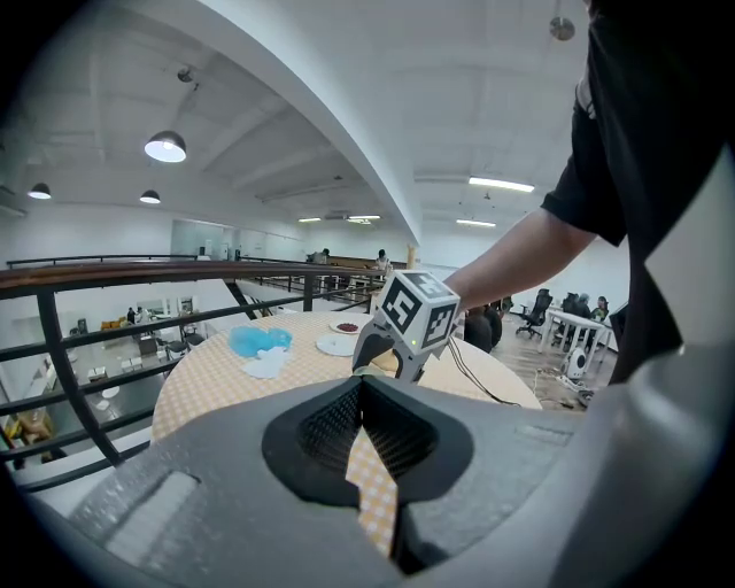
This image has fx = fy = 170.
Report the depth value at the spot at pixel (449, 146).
I'd say 2.57 metres.
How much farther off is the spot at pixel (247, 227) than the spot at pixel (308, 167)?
The spot at pixel (247, 227) is farther by 1.57 metres.
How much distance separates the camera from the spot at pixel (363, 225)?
6.42 metres.
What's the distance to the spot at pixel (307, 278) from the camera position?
Close to 1.23 metres.
